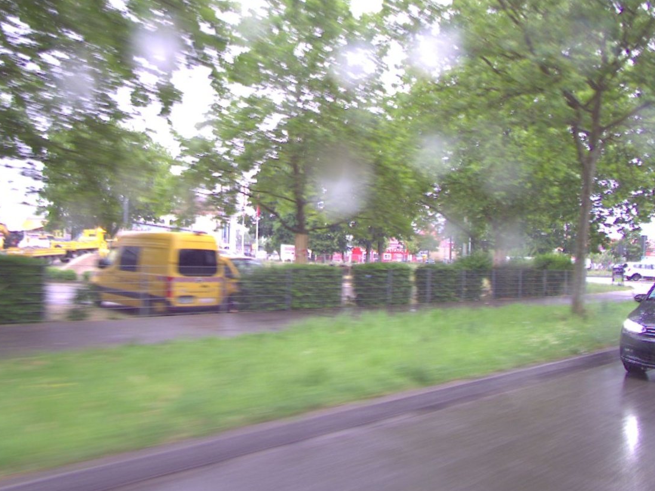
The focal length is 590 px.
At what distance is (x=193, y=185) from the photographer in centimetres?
2171

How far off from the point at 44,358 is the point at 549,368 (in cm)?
713

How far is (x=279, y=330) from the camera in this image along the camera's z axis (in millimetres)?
11850

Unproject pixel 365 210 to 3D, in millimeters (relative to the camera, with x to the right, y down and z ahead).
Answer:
(1544, -1455, 26002)

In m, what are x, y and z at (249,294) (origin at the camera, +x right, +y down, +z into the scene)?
(-2.30, 1.37, 17.11)

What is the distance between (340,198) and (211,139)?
6.06m

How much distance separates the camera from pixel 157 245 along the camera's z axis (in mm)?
16879

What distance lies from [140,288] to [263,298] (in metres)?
3.72

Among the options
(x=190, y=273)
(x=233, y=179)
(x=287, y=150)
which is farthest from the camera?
(x=233, y=179)

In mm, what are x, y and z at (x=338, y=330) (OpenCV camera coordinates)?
(187, 1502, 10978)

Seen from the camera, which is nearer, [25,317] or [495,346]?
[495,346]

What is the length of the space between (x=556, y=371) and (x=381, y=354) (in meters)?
2.93

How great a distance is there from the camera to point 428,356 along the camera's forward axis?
809 cm

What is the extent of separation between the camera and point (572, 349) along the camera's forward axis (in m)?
10.1

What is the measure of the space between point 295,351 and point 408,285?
1378 cm

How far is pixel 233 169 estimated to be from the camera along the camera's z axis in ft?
68.2

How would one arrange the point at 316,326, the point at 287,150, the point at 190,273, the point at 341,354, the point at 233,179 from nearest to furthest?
1. the point at 341,354
2. the point at 316,326
3. the point at 190,273
4. the point at 287,150
5. the point at 233,179

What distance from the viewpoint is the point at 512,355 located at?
8.96 m

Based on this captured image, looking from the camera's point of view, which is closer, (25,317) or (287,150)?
(25,317)

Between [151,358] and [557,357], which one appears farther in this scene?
[557,357]

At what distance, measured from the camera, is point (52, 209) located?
1745cm

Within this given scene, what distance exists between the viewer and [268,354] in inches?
343

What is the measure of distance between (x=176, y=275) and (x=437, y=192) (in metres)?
17.6
